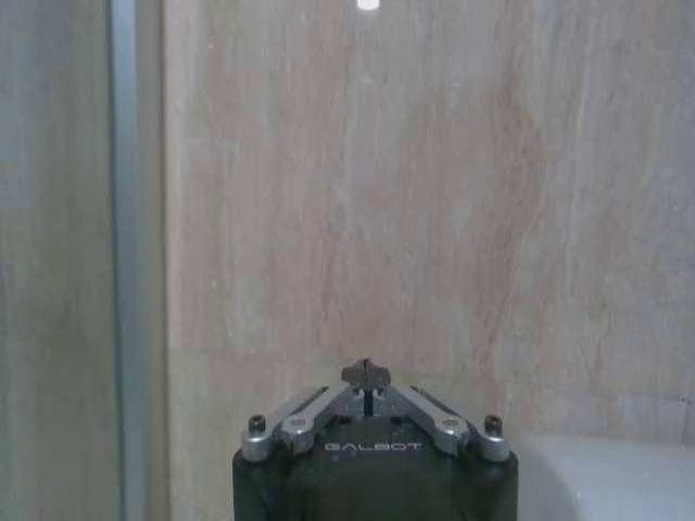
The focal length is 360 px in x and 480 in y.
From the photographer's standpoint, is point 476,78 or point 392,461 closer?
point 392,461

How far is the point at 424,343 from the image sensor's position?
15.19 inches

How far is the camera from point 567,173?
361mm

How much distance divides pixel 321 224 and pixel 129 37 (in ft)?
0.762

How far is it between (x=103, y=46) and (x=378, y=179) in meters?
0.288

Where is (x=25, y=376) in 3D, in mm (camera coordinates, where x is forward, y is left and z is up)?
(312, 294, -72)

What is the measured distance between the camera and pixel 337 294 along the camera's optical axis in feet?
1.261

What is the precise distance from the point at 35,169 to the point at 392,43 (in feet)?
1.118

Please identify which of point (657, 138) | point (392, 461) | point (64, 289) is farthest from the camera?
point (657, 138)

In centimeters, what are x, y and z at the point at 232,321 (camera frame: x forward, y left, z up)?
(39.2, 13.5, -4.4)

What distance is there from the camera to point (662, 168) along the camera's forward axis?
1.171ft

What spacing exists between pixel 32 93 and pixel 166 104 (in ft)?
0.357

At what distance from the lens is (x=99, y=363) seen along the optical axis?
339 mm

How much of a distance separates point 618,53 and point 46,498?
0.633 metres

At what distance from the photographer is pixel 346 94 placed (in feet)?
1.195

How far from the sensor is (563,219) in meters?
0.366

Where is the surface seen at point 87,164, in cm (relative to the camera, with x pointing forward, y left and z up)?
(32.9, 25.2, 7.4)

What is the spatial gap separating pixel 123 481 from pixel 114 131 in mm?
272

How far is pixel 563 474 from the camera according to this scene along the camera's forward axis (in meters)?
0.277

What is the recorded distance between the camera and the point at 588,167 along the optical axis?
0.360 m

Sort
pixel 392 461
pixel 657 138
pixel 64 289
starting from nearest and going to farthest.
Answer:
pixel 392 461 → pixel 64 289 → pixel 657 138

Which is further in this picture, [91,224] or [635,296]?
[635,296]

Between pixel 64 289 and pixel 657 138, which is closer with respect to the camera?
pixel 64 289
